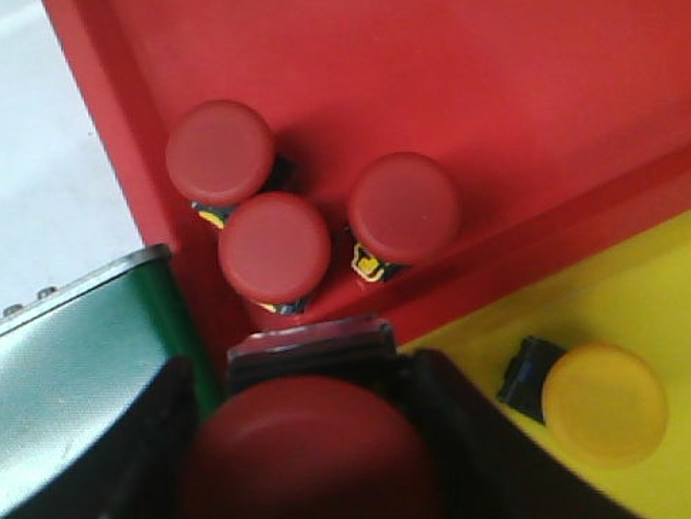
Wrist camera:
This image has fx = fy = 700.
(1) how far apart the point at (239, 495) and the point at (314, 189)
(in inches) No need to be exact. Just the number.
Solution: 9
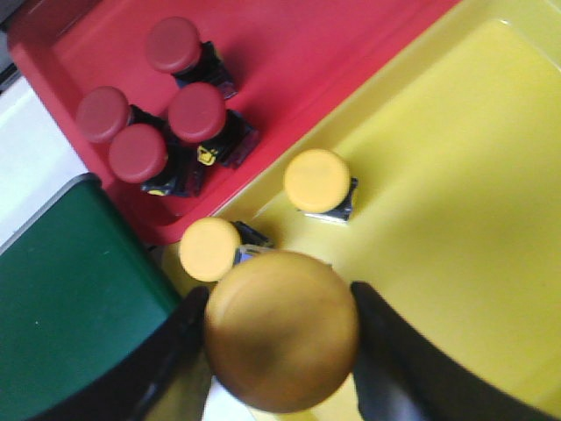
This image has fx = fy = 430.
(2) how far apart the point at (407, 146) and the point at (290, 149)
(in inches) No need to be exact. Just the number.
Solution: 3
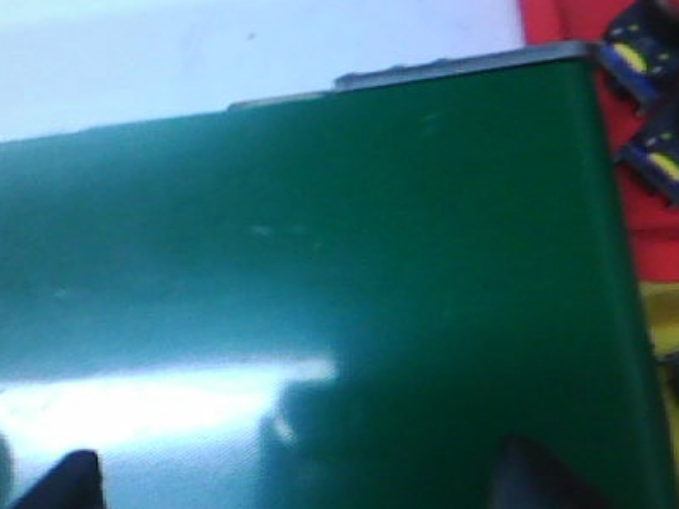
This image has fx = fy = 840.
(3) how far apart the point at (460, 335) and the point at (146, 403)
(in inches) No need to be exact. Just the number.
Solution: 4
